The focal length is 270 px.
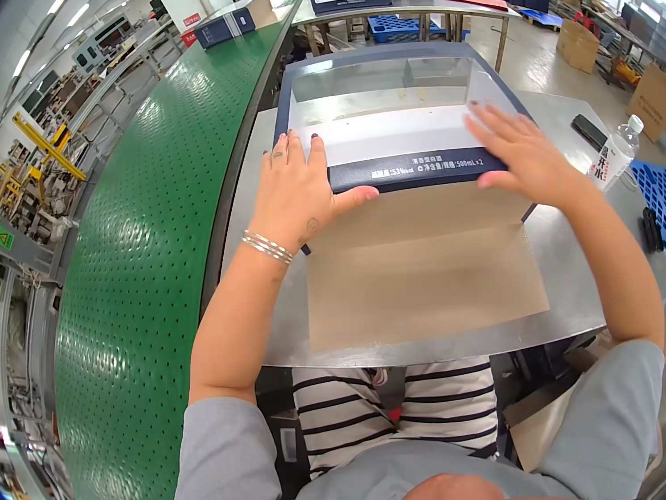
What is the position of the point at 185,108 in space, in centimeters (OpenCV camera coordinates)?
(-55.9, -52.4, 81.4)

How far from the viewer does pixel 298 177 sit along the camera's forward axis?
0.944ft

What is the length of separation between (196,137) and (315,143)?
56.5cm

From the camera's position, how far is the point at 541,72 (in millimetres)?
1580

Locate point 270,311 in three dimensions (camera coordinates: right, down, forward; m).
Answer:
(-0.069, 0.068, 0.291)

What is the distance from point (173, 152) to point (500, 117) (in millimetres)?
838

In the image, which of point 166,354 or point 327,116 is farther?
point 327,116

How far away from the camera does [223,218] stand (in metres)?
0.532

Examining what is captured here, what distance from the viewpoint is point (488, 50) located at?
1.950 metres

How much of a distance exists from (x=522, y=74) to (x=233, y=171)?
2606 mm

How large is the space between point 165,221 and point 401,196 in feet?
1.804

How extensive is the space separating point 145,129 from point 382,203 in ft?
3.449

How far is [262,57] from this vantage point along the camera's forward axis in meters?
0.866

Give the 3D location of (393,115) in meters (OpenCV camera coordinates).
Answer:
(0.134, -0.304, 0.556)

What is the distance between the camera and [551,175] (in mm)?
230

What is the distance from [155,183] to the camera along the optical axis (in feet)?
2.160

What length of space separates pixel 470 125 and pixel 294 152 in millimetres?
225

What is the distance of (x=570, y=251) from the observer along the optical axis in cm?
35.1

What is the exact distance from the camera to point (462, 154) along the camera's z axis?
28.8cm
